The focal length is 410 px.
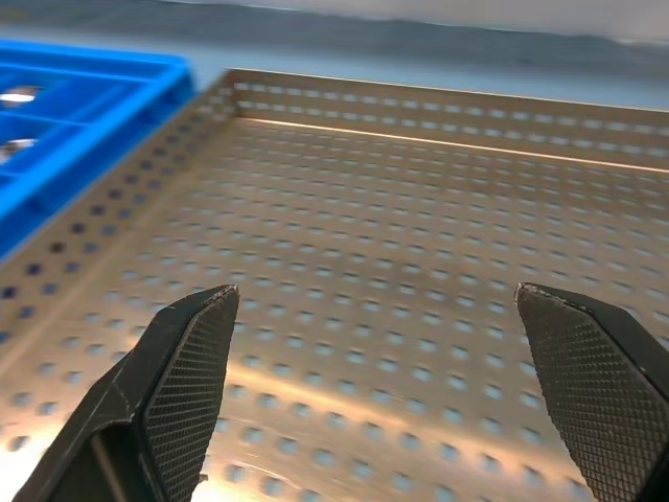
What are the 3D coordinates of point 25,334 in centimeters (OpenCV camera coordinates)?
(-16.9, 4.8, 22.9)

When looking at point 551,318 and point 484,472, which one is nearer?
point 551,318

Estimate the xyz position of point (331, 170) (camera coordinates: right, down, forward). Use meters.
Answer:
(0.003, -0.062, 0.332)

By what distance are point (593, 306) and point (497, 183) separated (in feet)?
0.829

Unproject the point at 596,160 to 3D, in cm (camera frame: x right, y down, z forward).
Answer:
(21.7, -7.1, 33.0)

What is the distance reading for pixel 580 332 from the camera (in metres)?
0.077

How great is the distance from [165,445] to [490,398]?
171 millimetres

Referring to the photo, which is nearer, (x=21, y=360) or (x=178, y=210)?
(x=21, y=360)

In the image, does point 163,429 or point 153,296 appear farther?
point 153,296

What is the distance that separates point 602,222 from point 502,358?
0.459 feet

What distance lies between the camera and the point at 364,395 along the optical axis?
20.0 centimetres

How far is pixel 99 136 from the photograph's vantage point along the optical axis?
30.9cm

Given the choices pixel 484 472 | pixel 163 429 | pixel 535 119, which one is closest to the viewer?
pixel 163 429

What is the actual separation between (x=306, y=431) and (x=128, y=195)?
8.17 inches

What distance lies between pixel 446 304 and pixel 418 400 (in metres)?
0.060

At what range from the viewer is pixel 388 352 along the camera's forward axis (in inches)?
8.50

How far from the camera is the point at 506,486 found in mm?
170

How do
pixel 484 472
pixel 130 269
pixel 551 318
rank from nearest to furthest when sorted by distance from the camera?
1. pixel 551 318
2. pixel 484 472
3. pixel 130 269

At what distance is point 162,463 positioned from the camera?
0.064 meters

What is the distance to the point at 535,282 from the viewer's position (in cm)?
24.7

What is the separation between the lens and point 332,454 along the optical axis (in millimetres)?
180

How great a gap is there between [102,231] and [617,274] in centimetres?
32.7

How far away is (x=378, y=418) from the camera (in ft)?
0.631
